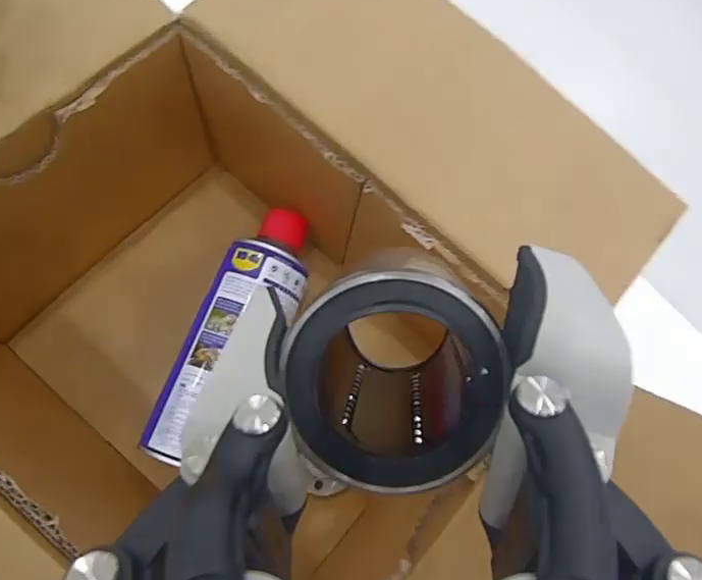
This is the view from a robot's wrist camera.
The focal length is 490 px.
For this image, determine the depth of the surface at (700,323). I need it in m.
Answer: 1.20 metres
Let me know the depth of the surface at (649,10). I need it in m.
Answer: 1.54 metres
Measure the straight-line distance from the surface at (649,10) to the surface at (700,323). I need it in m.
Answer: 1.12 metres
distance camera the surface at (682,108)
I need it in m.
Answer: 1.43 metres
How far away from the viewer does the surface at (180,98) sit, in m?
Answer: 0.34 metres
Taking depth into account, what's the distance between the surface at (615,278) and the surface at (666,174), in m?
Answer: 1.37 metres
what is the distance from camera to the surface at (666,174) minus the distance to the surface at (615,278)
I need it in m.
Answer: 1.07 metres
